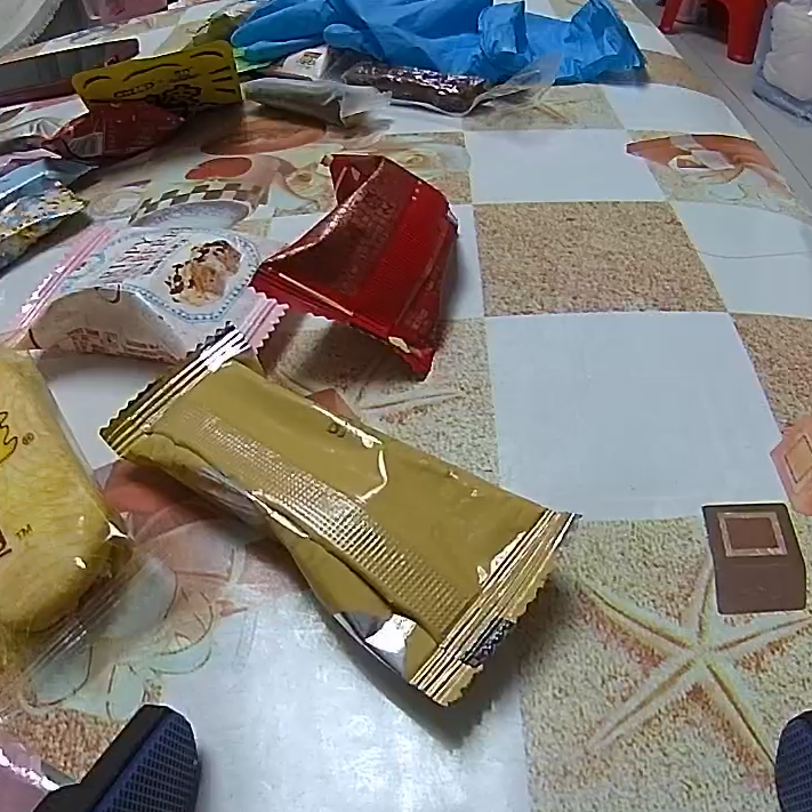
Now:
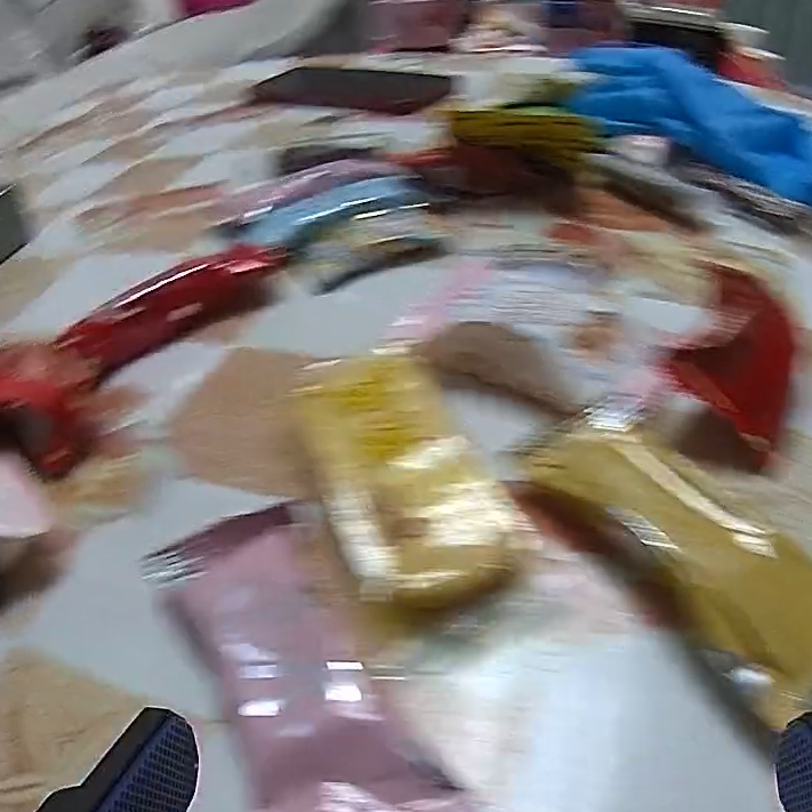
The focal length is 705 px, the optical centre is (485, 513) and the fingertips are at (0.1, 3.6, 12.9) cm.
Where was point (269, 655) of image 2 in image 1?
out of view
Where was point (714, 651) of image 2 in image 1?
[345, 612]
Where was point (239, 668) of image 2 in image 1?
out of view
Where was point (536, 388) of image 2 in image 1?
[150, 348]
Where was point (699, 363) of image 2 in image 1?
[296, 270]
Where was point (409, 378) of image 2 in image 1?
[2, 376]
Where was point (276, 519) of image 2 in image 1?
out of view
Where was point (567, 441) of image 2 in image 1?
[159, 400]
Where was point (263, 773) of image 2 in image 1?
out of view
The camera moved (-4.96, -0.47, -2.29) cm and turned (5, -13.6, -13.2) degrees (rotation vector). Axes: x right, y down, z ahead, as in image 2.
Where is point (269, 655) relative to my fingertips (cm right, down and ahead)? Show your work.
In image 1: out of view, so can't triangulate
Estimated depth ≈ 14.1 cm
Right of the camera ≈ -4.5 cm
Down from the camera ≈ 3.0 cm
From the fingertips = (right, down, depth) - fingertips = (-4.5, 3.0, 14.1) - (0.1, 3.6, 12.9) = (-4.6, -0.6, 1.2) cm
Would closing now pinch that exact spot? maybe
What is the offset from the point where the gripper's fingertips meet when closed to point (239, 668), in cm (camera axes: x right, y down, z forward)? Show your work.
In image 1: out of view, so can't triangulate
Estimated depth ≈ 13.7 cm
Right of the camera ≈ -5.1 cm
Down from the camera ≈ 3.2 cm
From the fingertips = (right, down, depth) - fingertips = (-5.1, 3.2, 13.7) - (0.1, 3.6, 12.9) = (-5.2, -0.4, 0.8) cm
Would closing now pinch that exact spot? no
